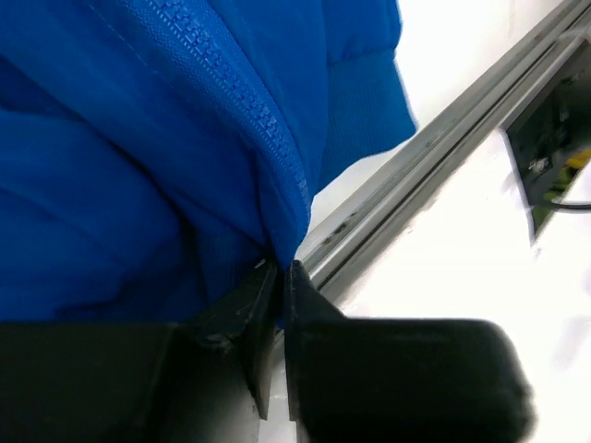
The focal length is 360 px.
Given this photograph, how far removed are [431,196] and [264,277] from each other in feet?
0.517

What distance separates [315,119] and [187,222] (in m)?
0.066

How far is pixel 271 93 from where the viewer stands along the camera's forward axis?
12.5 cm

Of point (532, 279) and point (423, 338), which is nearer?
point (423, 338)

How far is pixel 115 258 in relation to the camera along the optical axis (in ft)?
0.391

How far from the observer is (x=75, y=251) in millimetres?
111

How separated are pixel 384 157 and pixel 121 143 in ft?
0.492

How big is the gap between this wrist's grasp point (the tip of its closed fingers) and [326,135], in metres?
0.059

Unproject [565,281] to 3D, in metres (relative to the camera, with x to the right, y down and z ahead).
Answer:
(0.278, 0.058, 0.370)

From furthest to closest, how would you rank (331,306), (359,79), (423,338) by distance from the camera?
1. (359,79)
2. (331,306)
3. (423,338)

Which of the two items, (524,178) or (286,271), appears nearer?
(286,271)

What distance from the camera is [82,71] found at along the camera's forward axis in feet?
0.322

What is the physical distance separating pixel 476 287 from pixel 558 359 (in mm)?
184

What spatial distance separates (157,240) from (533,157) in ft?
0.993

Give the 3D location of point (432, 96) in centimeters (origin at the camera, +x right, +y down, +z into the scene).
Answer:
(9.1, -8.5, 23.9)

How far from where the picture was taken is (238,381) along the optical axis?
0.055m

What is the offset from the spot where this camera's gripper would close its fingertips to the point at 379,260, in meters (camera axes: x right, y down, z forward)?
(0.055, 0.004, 0.059)

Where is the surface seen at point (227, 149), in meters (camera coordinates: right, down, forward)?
(-0.022, -0.024, 0.118)

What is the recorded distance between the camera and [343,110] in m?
0.169

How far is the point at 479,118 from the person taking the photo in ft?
0.894

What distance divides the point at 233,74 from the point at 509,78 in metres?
0.294

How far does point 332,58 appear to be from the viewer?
0.159 m

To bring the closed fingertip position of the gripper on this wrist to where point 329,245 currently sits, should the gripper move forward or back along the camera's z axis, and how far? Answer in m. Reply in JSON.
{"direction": "forward", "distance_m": 0.048}

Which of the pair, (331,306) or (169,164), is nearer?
(331,306)

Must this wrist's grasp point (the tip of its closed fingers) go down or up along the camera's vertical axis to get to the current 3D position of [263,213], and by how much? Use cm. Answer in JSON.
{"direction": "up", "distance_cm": 2.1}

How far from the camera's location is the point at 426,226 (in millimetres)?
232

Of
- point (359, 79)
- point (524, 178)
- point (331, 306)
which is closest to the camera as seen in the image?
point (331, 306)
